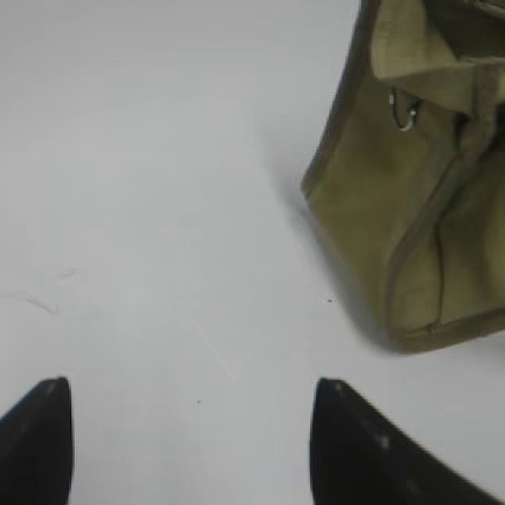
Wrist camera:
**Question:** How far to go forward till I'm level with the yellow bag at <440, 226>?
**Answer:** Around 21.8 cm.

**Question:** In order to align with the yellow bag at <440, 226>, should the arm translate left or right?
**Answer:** Right.

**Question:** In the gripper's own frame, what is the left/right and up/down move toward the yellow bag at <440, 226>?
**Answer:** Right by 14.3 cm; down by 2.2 cm.

